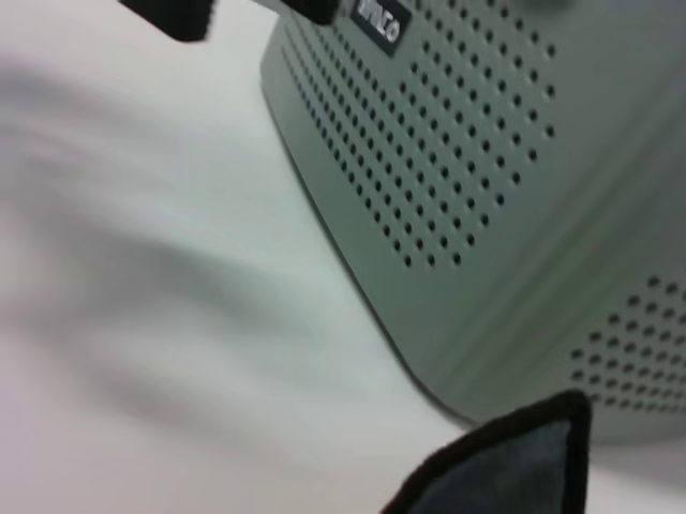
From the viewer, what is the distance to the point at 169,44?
1.472 feet

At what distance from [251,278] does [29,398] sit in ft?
0.383

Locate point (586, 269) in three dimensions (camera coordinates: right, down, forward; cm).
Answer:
(8.4, 0.4, 23.1)

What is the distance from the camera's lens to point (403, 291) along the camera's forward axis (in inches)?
11.52

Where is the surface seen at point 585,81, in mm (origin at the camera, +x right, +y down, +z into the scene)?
(80, -60, 223)

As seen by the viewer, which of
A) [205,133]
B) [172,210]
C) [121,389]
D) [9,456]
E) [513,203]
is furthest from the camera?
[205,133]

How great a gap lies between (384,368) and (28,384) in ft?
0.487

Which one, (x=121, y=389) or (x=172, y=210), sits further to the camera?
(x=172, y=210)

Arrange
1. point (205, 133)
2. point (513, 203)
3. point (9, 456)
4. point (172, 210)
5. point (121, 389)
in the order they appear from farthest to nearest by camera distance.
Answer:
point (205, 133), point (172, 210), point (513, 203), point (121, 389), point (9, 456)

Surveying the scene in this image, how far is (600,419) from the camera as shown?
0.298 metres

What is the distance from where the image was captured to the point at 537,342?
249mm

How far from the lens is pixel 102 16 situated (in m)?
0.424

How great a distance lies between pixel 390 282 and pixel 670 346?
0.391 feet

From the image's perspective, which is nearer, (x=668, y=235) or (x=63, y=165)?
(x=668, y=235)

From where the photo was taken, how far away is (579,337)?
249mm

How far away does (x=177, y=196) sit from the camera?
0.309 metres

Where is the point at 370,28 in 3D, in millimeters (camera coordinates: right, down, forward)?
(10, -117, 330)

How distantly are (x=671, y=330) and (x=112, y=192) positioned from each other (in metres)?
0.239

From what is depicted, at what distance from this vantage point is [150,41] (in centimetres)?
43.5

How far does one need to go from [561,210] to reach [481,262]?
3.9cm

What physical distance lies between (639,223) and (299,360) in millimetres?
137

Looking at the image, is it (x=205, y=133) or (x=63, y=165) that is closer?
(x=63, y=165)

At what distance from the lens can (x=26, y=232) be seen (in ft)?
0.783
